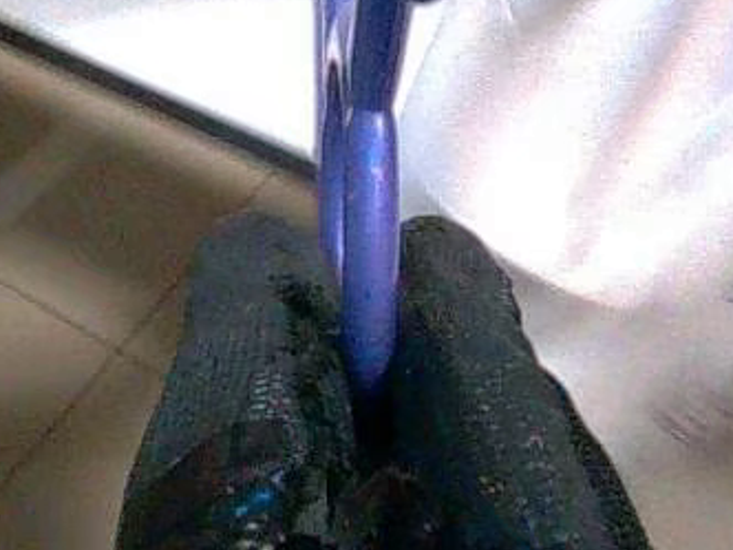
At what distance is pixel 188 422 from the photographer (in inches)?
2.48

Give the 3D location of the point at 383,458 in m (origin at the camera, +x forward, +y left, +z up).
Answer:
(0.074, -0.001, -0.015)

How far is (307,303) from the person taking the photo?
74 mm

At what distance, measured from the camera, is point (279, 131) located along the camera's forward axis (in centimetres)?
32.2

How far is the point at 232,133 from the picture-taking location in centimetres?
32.5

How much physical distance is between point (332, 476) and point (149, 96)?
295 mm

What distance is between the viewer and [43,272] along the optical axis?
104.3 centimetres

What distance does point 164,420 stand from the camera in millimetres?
65

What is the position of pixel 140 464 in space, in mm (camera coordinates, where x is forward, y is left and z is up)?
(64, 16, -14)

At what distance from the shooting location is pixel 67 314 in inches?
39.80

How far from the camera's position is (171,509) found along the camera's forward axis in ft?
0.193

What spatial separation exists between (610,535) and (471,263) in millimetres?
28

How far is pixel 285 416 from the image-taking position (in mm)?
63

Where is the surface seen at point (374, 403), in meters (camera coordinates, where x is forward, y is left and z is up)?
(0.074, 0.000, -0.010)
